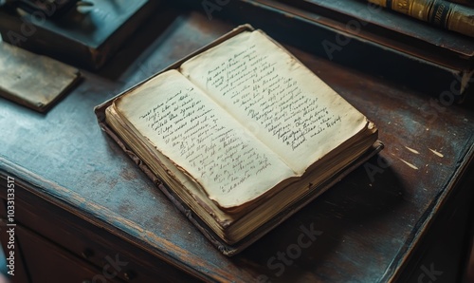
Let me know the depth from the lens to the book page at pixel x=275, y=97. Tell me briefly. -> The book page at pixel x=275, y=97 sits about 112.9 centimeters away.
